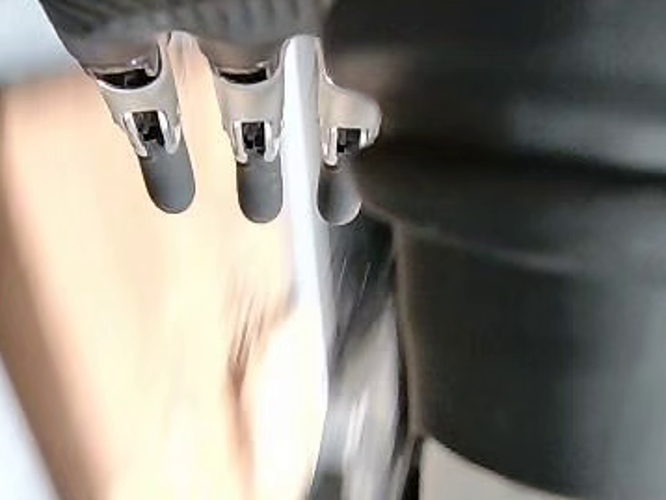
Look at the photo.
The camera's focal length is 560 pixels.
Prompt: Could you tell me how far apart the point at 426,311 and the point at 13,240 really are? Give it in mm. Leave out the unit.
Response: 316

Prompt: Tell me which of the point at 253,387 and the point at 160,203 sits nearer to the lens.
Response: point at 160,203

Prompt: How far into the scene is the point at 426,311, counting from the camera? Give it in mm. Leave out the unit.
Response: 75

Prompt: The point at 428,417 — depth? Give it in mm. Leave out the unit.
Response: 81

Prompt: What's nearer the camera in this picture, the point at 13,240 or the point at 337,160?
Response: point at 337,160

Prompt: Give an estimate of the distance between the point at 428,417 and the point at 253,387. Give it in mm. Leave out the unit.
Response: 507

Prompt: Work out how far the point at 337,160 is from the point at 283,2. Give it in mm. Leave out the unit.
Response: 65

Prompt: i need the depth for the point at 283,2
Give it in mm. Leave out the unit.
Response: 78

